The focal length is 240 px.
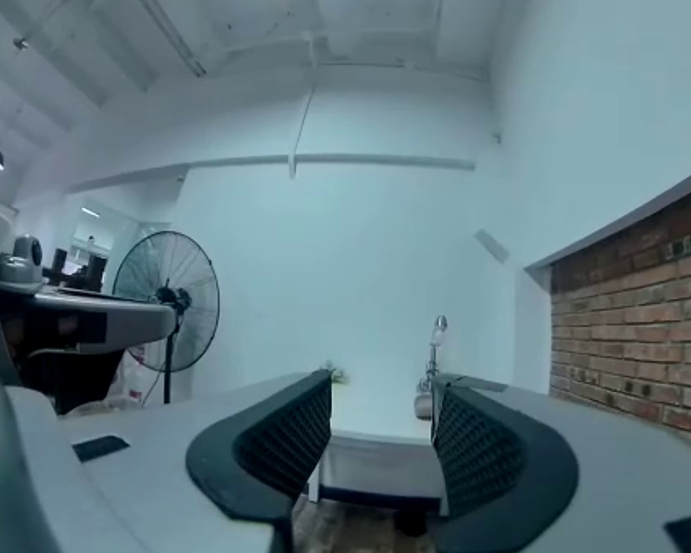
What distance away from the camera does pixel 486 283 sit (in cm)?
122.0

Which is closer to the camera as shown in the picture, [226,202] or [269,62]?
[226,202]

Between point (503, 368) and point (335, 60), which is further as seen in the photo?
point (335, 60)

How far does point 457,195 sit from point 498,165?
1.018 ft

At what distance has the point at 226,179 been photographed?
1.715 metres

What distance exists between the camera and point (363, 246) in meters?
1.404

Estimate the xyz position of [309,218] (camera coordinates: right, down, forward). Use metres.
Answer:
(-0.227, -0.355, 1.507)

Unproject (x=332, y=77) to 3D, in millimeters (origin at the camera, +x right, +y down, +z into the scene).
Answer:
(-155, -1615, 1655)

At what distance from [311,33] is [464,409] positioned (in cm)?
232.7

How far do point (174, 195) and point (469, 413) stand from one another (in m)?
2.481

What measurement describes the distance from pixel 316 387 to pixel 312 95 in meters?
2.149

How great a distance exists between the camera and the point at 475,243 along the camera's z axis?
1273mm

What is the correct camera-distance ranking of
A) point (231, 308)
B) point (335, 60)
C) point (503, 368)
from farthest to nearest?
1. point (335, 60)
2. point (231, 308)
3. point (503, 368)

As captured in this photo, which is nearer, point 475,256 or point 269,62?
point 475,256

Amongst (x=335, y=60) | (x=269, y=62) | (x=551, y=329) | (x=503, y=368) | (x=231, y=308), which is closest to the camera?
(x=551, y=329)

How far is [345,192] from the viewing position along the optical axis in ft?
4.904

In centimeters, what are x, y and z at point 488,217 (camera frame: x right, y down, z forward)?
(75.4, -30.9, 114.0)

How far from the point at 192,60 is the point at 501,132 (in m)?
3.070

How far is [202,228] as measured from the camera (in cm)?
167.2

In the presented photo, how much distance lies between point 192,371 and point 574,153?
2303mm

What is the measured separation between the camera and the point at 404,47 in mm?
1533

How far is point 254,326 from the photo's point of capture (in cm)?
144.8

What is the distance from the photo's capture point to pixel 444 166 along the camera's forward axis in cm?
139.2
